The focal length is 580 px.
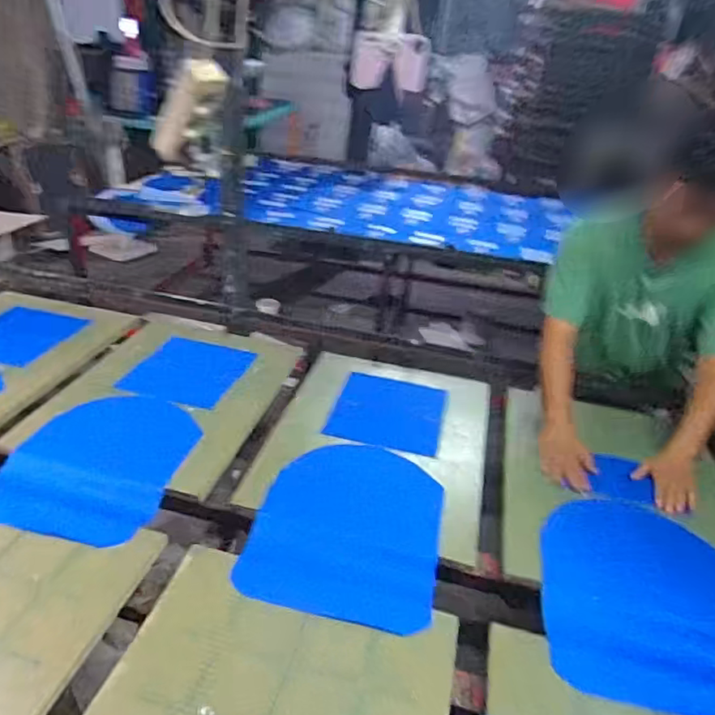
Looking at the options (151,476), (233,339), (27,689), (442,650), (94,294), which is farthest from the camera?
(94,294)

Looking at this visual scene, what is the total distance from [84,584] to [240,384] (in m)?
0.625

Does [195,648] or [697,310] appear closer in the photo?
[195,648]

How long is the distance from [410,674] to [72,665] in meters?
0.466

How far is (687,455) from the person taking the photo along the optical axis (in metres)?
1.194

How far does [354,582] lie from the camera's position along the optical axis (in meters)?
0.920

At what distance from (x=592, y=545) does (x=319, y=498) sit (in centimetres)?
50.7

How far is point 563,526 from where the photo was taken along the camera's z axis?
43.11 inches

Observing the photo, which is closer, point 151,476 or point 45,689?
point 45,689

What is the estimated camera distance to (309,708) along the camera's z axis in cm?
72.0

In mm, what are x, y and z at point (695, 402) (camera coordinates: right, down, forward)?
(667, 94, 1193)

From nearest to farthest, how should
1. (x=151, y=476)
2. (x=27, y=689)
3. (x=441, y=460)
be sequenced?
(x=27, y=689) → (x=151, y=476) → (x=441, y=460)

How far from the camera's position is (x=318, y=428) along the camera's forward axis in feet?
4.181

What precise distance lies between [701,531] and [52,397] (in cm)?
139.3

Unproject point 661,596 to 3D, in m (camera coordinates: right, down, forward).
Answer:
(0.502, 0.398, 0.965)

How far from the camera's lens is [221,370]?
4.713ft

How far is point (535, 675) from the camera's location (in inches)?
31.66

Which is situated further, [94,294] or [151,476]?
[94,294]

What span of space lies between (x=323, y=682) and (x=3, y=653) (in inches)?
17.13

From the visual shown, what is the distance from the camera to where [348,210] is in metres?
2.858

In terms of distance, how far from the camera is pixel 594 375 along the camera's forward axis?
5.158ft

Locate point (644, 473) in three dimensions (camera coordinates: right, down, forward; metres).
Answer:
(0.579, 0.238, 1.201)

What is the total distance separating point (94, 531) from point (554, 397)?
0.958 metres
